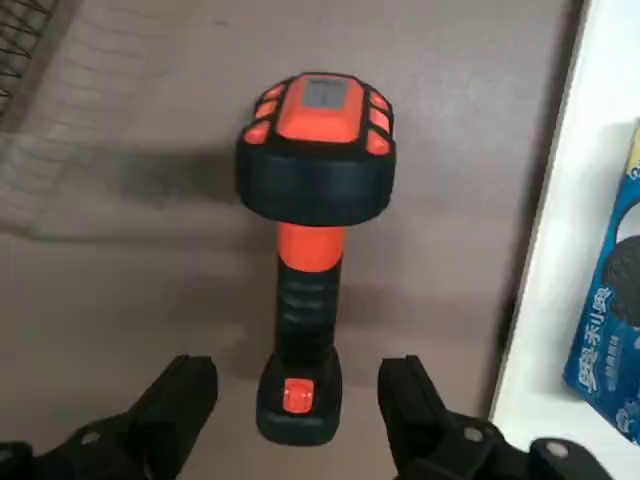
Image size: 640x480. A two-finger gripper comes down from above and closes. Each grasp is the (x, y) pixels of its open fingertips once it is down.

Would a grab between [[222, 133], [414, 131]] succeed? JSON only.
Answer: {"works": true}

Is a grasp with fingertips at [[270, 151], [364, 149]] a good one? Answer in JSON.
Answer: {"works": false, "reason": "too_narrow"}

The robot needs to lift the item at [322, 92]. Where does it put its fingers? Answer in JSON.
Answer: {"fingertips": [[220, 131], [417, 149]]}

